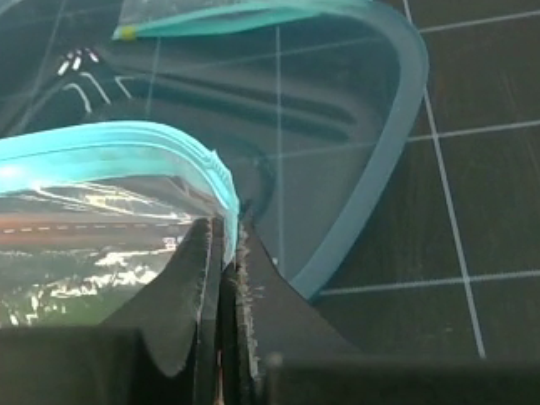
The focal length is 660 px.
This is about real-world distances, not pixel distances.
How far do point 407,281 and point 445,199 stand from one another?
62 mm

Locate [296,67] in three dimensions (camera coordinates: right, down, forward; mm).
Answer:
(20, -105, 505)

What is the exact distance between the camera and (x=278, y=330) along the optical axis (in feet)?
0.28

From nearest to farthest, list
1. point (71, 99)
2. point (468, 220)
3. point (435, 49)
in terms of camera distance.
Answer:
point (468, 220) < point (435, 49) < point (71, 99)

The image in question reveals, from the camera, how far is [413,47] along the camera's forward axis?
0.49 m

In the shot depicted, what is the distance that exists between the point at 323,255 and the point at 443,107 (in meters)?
0.14

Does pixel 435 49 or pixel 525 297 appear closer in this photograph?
pixel 525 297

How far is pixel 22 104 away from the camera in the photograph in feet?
1.78

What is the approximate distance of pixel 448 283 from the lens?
37.5 cm

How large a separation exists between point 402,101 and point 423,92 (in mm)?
17

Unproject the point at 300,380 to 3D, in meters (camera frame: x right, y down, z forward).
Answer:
(0.002, 0.011, 0.040)

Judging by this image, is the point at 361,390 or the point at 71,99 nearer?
the point at 361,390

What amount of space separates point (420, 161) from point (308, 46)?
0.15 meters

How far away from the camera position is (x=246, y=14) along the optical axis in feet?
1.76

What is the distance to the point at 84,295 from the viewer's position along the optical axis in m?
0.20

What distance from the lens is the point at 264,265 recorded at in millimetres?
117

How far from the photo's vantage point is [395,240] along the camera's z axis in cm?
39.9

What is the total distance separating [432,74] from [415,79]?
0.042 feet

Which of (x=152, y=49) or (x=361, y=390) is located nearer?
(x=361, y=390)

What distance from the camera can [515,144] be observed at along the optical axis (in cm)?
42.3

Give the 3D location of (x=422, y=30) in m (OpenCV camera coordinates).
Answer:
(0.117, -0.132, 0.504)

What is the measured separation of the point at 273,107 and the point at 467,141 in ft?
0.46

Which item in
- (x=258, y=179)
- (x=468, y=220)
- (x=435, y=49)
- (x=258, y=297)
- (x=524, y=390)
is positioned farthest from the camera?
(x=435, y=49)
